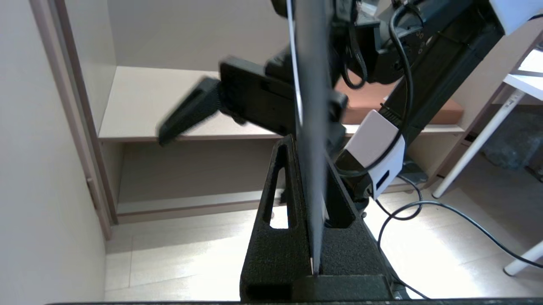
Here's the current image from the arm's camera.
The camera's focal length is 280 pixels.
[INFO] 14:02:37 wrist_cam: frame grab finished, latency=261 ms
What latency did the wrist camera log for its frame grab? 261 ms
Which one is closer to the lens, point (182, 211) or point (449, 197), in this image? point (182, 211)
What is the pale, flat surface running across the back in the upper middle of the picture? It looks like a light-coloured shelf or bench built in between the walls.
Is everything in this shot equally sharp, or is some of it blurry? The dark parts closest to the camera in the middle are blurry, while much of the background is clearer.
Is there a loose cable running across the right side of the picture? Yes, a dark one.
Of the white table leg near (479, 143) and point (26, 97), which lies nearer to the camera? point (26, 97)
